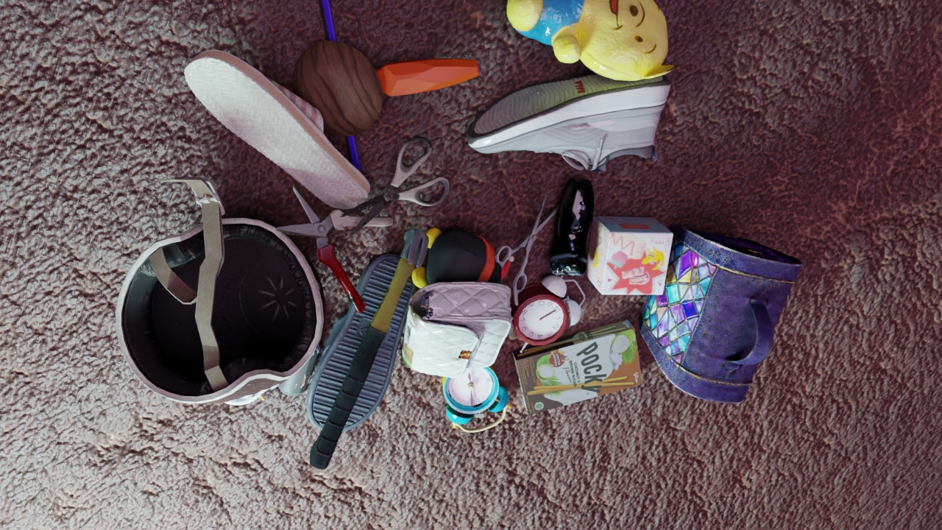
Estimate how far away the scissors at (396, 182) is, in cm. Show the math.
Edges: (350, 230), (449, 184)
Real size across the view ~ 14.3 cm
Size in the image = sqrt((449 - 350)**2 + (230 - 184)**2) = 109 px
Focal length ~ 680 px
Distance from the camera = focal length * real size / size in the image = 680 * 14.3 / 109 = 89.2 cm
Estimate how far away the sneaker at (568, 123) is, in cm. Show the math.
Edges: (471, 122), (656, 130)
Real size across the view ~ 24.2 cm
Size in the image = sqrt((656 - 471)**2 + (130 - 122)**2) = 185 px
Distance from the camera = focal length * real size / size in the image = 680 * 24.2 / 185 = 89.0 cm
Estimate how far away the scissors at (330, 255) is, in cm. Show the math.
Edges: (292, 188), (392, 222)
Real size across the view ~ 13.5 cm
Size in the image = sqrt((392 - 292)**2 + (222 - 188)**2) = 106 px
Distance from the camera = focal length * real size / size in the image = 680 * 13.5 / 106 = 86.6 cm
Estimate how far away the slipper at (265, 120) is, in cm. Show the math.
Edges: (190, 62), (368, 197)
Real size across the view ~ 27.5 cm
Size in the image = sqrt((368 - 190)**2 + (197 - 62)**2) = 223 px
Distance from the camera = focal length * real size / size in the image = 680 * 27.5 / 223 = 83.9 cm
